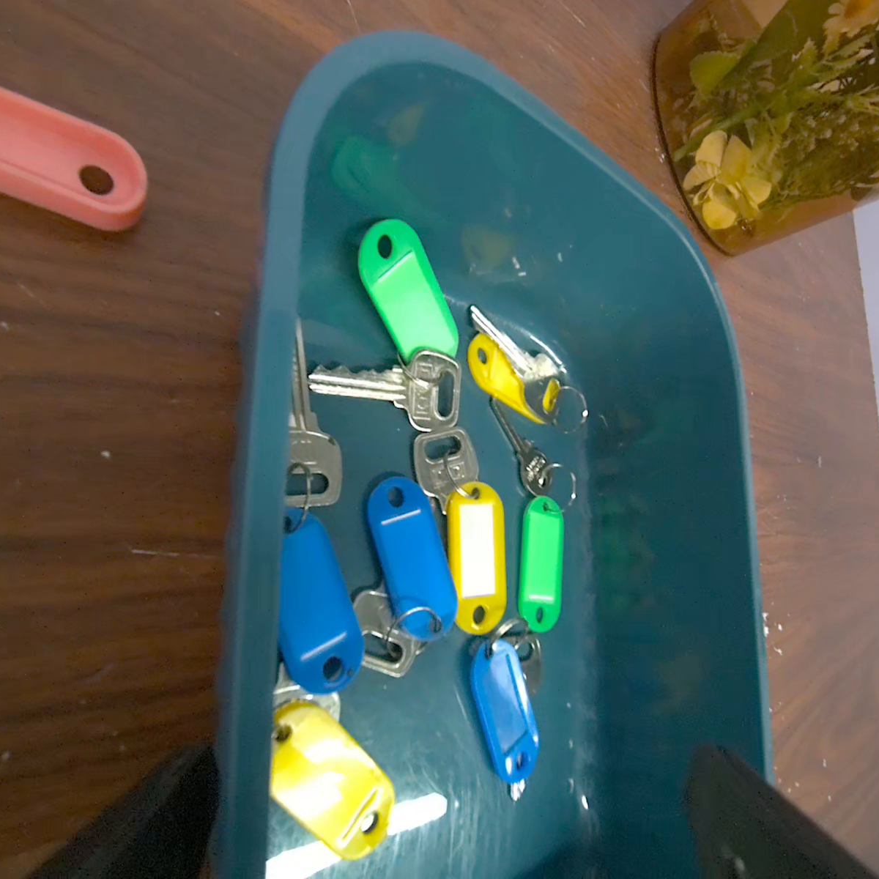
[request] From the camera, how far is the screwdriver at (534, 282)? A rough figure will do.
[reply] Not in frame
[request] Give a pixel on the box, and its distance along the optical axis in centimetres.
[reply] (636, 343), 19 cm
